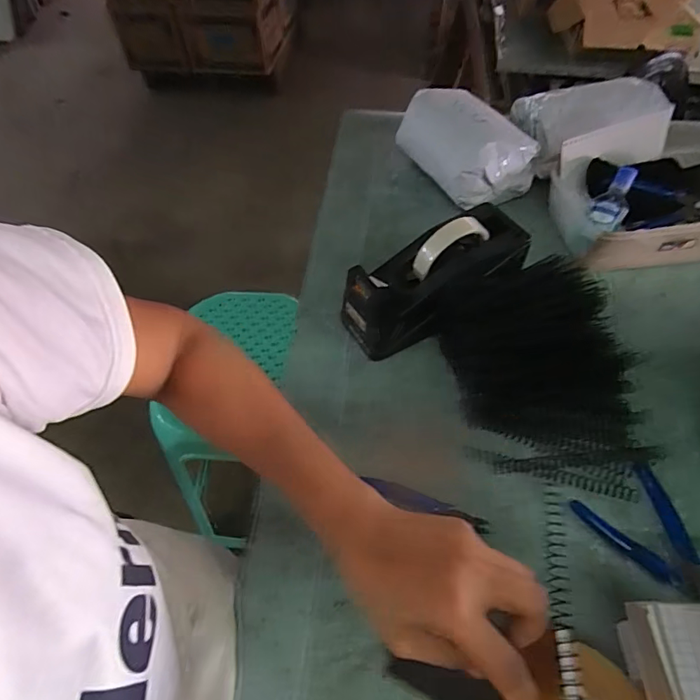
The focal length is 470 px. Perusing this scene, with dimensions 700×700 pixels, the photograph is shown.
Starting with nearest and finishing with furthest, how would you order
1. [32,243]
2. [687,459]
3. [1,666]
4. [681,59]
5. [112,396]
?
[1,666]
[32,243]
[112,396]
[687,459]
[681,59]

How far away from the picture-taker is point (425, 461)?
1.506 ft

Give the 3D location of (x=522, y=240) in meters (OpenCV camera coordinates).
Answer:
(0.186, -0.118, 0.511)

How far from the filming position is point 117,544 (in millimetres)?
222

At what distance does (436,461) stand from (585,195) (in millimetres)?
417

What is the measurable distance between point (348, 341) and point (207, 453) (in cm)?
38.5

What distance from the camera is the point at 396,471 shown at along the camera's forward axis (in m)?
0.456

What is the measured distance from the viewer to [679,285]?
580 millimetres

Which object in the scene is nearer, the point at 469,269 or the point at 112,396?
the point at 112,396

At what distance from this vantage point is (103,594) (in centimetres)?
20.3

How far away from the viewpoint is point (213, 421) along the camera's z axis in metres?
0.330

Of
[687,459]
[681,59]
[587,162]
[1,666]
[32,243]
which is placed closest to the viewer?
[1,666]

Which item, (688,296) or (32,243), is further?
(688,296)

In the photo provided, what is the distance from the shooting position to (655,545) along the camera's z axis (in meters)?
0.408

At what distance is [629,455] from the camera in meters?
0.452

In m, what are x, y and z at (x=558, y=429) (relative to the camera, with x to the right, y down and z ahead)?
(0.206, 0.078, 0.468)

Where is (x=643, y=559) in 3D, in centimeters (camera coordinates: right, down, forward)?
(24.9, 17.8, 40.2)

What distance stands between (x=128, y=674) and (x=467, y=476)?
32.2cm

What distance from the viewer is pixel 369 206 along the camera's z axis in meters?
0.699

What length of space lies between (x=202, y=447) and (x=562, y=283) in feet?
1.939

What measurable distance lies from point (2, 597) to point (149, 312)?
0.647 ft

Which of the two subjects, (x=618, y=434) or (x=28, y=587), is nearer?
(x=28, y=587)

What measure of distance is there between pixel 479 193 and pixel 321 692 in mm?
583
